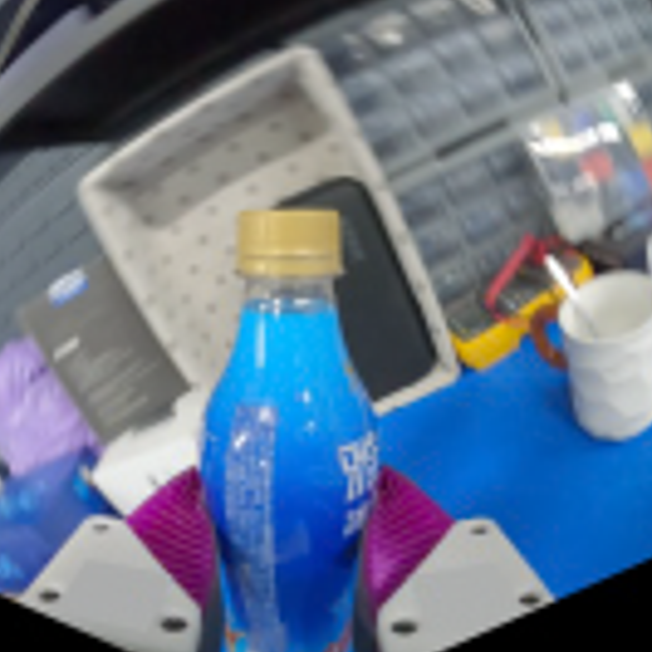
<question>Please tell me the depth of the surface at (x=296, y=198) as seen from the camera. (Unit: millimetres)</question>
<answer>Somewhere near 358 mm.</answer>
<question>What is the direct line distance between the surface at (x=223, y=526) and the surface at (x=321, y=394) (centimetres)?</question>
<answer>It's about 4.6 cm.</answer>
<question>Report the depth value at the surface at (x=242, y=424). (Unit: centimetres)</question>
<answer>About 9.8 cm from the camera.</answer>
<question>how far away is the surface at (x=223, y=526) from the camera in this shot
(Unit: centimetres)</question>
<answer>The depth is 10.4 cm.</answer>
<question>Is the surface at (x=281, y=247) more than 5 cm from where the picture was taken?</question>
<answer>yes</answer>
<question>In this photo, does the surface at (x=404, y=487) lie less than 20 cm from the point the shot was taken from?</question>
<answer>yes</answer>
